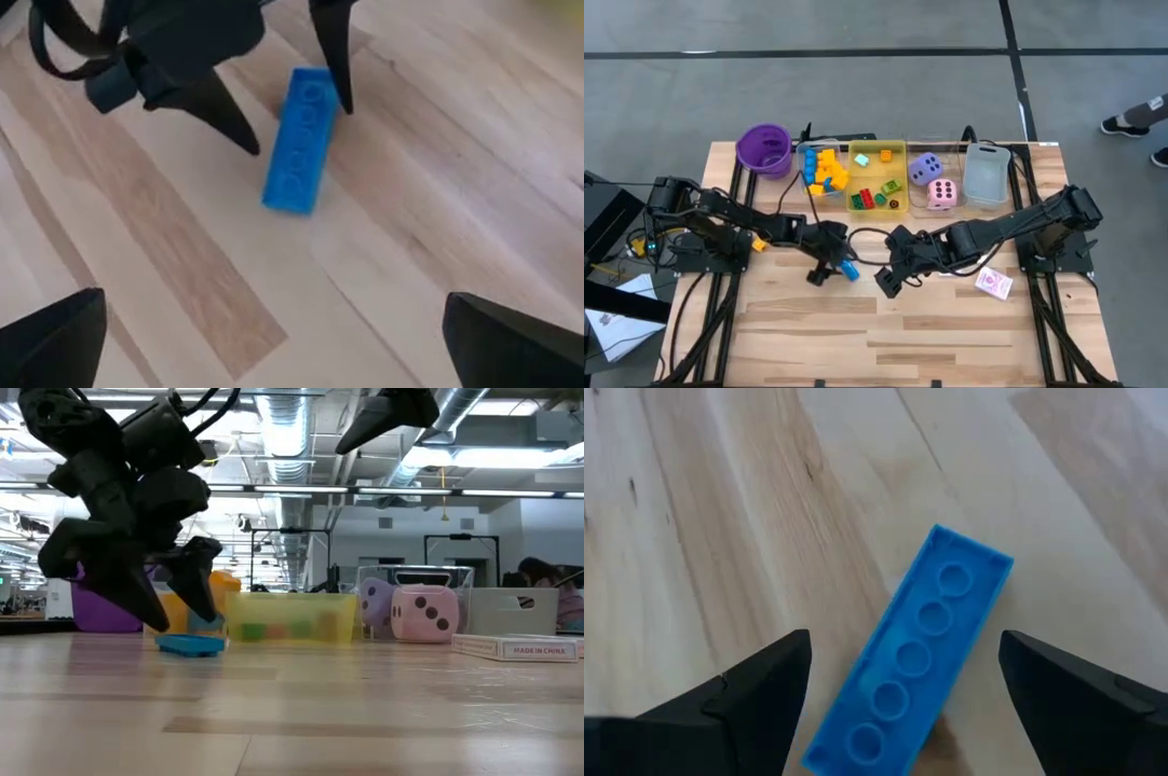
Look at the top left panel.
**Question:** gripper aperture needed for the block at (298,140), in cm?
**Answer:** 3 cm.

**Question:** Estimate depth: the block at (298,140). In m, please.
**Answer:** 0.31 m.

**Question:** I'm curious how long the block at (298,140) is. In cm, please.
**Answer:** 10 cm.

